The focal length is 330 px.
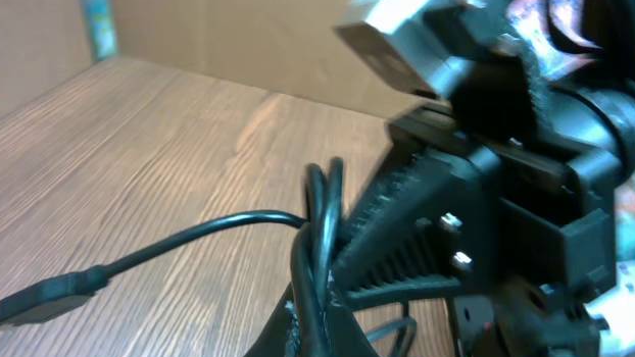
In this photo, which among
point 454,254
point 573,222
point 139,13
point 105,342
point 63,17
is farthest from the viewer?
point 139,13

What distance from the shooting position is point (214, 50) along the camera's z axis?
2.472 ft

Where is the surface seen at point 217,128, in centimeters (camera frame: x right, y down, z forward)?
(-19.4, -9.9, 64.9)

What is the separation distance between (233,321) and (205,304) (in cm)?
4.0

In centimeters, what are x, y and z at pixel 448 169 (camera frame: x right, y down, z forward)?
(4.9, -0.3, 12.2)

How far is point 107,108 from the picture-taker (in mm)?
626

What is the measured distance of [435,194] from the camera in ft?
0.401

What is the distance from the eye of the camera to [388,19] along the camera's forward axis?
0.101 metres

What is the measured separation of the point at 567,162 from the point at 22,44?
0.773 meters

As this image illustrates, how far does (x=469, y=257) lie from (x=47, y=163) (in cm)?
59.9

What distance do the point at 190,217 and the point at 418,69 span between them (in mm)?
439

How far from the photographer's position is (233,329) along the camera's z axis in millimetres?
375

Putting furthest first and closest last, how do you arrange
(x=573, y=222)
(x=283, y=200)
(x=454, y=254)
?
(x=283, y=200), (x=454, y=254), (x=573, y=222)

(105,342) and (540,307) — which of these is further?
(105,342)

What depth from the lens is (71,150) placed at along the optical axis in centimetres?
53.0

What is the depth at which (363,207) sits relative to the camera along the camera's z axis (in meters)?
0.142

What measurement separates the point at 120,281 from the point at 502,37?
44.1cm

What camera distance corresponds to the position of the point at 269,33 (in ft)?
2.324

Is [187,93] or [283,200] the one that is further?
[187,93]

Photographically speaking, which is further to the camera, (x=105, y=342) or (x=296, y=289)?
(x=105, y=342)

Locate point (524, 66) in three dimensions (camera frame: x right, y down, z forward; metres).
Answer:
(0.068, -0.037, 0.108)

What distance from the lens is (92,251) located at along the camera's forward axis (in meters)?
0.412

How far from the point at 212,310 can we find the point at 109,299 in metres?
0.115
